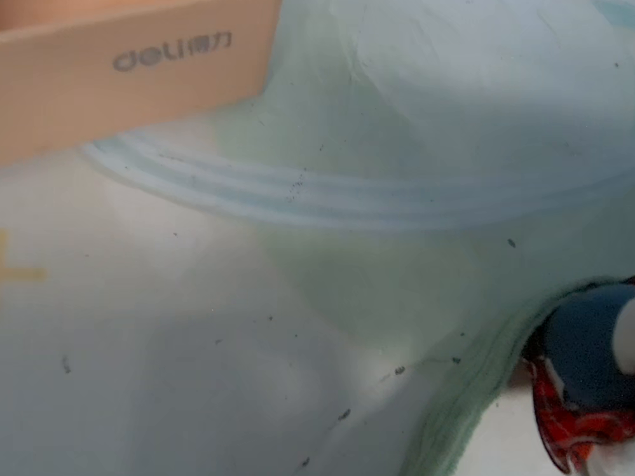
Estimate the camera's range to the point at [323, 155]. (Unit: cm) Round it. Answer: 15
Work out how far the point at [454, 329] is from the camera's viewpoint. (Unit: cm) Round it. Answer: 14
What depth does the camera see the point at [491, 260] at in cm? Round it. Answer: 15
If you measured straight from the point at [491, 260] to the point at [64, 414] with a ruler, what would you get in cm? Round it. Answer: 14
